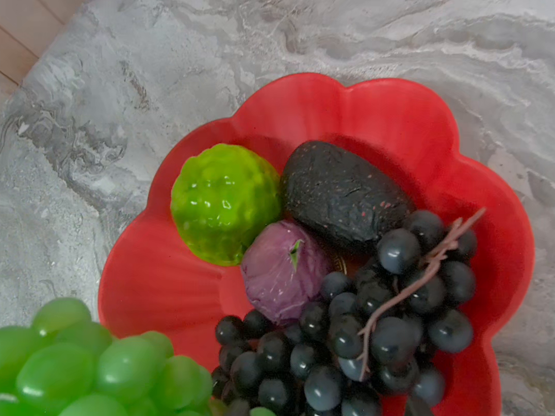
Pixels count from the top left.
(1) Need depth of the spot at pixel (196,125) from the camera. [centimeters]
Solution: 36.2
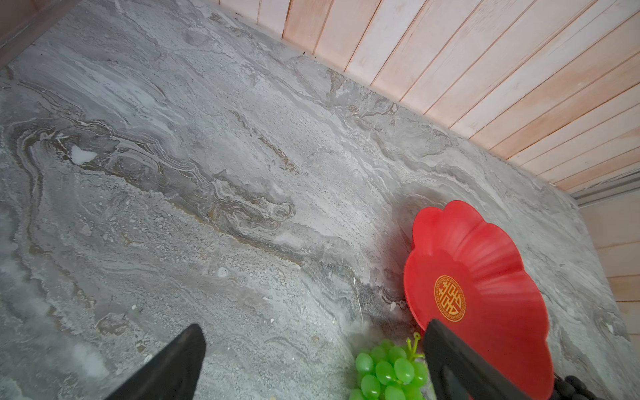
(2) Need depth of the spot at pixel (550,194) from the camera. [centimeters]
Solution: 57.7
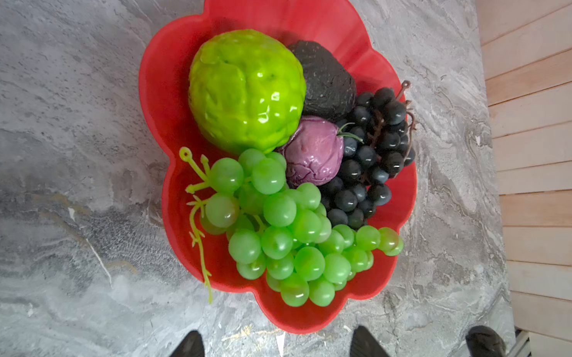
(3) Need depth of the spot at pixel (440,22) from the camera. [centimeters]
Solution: 45.8
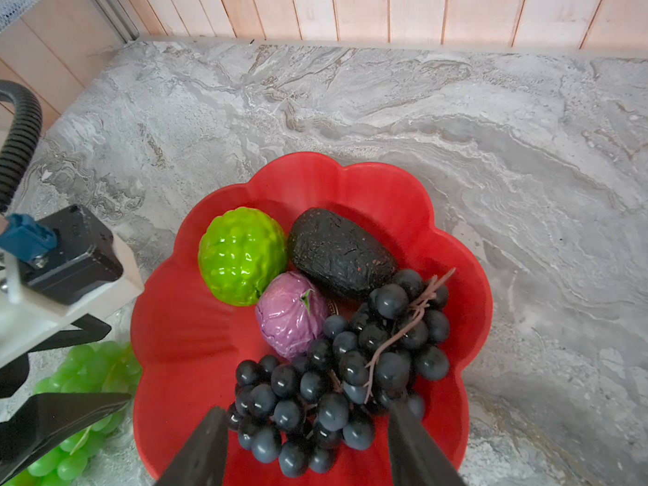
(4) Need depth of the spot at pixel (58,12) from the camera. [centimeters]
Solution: 54.3
